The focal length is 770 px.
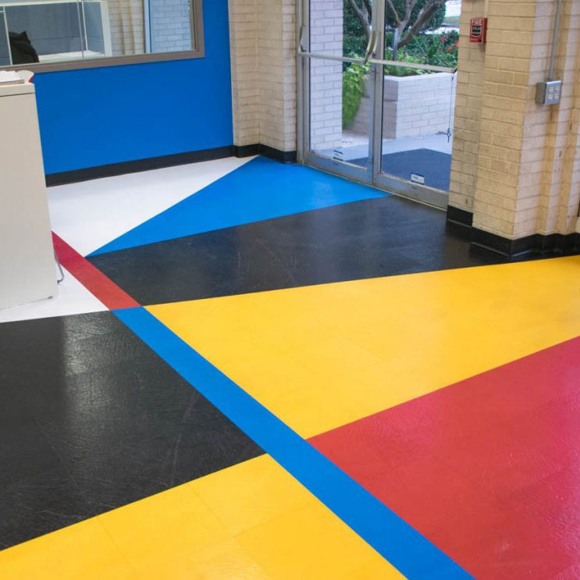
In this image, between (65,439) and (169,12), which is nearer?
(65,439)

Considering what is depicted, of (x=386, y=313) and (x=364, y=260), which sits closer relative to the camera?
(x=386, y=313)

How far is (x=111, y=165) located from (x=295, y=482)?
199 inches

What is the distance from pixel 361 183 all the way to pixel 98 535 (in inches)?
193

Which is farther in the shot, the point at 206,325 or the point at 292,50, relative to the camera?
the point at 292,50

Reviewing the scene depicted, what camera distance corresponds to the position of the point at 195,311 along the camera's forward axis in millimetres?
4496

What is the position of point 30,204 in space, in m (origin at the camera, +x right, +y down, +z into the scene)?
(-1.49, -0.49, 4.42)

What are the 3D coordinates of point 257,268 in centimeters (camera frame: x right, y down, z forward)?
(-21, -14, 514)

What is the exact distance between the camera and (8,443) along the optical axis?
10.6ft

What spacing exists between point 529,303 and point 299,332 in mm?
1396

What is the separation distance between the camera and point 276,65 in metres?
7.45

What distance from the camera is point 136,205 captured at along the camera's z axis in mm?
6473

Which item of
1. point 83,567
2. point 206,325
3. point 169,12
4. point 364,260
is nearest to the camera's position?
point 83,567

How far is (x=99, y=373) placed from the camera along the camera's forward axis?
12.4 ft

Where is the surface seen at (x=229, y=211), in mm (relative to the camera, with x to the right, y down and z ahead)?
(-491, -637, 6293)

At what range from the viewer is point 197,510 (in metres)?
2.81

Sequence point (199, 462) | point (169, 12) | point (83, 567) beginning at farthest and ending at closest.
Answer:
point (169, 12) → point (199, 462) → point (83, 567)

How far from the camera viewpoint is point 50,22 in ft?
21.5

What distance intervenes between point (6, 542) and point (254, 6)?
239 inches

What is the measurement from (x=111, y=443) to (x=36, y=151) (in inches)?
76.0

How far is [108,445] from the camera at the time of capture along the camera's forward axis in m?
3.21

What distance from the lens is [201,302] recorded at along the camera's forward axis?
4621 millimetres

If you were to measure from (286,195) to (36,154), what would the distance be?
9.05ft
